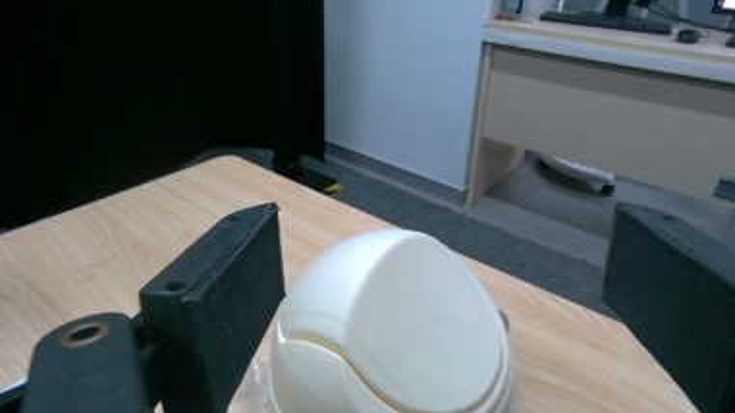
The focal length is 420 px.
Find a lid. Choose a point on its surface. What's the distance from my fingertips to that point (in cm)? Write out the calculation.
Where the fingertips would meet: pixel (441, 223), depth ≈ 11.2 cm
Lid: pixel (396, 344), depth ≈ 18.8 cm
Forward = object depth - fingertip depth = 18.8 - 11.2 = 7.6 cm
Right of the fingertips ≈ -1.4 cm
Down from the fingertips ≈ 5.9 cm
Distance = sqrt(forward^2 + right^2 + down^2) = sqrt(7.6^2 + (-1.4)^2 + 5.9^2) = 9.7 cm
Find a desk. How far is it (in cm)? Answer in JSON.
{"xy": [654, 74], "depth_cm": 116.8}
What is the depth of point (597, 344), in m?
0.415
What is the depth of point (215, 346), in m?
0.068
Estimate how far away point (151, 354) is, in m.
0.062
